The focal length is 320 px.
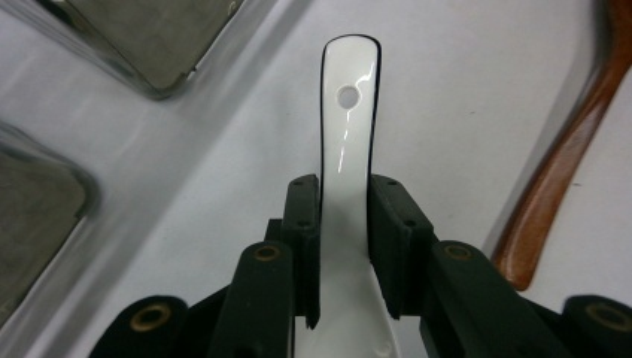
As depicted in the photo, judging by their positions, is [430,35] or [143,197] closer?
[143,197]

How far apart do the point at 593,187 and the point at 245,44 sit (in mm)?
159

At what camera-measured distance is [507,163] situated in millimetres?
135

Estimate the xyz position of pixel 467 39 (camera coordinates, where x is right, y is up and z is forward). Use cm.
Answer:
(6.6, 6.1, 14.0)

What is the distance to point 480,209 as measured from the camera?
0.431 feet

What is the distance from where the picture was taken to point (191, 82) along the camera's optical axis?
12.6 centimetres

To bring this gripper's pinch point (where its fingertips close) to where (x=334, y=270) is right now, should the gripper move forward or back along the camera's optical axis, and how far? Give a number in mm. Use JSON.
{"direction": "back", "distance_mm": 20}

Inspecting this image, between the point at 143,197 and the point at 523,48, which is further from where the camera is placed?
the point at 523,48

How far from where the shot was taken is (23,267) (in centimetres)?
9.8

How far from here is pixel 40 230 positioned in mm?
97

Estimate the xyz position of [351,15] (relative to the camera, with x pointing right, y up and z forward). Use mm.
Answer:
(15, 69, 136)

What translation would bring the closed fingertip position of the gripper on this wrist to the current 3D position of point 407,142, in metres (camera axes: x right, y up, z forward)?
(0.028, 0.023, 0.018)

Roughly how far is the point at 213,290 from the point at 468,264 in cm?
8.9

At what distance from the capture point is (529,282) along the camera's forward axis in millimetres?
123

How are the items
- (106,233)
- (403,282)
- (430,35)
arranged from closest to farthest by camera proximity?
(403,282) → (106,233) → (430,35)

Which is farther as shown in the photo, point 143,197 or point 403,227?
point 143,197

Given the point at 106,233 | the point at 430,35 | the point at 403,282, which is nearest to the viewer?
the point at 403,282

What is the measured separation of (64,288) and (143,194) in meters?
0.04

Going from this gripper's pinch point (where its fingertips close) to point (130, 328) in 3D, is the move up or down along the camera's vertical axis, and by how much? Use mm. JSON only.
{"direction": "down", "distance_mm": 17}

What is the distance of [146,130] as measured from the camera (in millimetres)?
122

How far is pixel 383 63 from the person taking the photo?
0.442 feet

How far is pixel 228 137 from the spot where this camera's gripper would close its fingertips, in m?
0.05

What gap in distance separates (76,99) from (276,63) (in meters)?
0.08

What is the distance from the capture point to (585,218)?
0.14 metres

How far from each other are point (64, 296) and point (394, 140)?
133mm

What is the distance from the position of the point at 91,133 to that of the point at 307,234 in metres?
0.10

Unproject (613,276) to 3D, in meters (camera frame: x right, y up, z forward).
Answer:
(0.123, -0.040, 0.133)
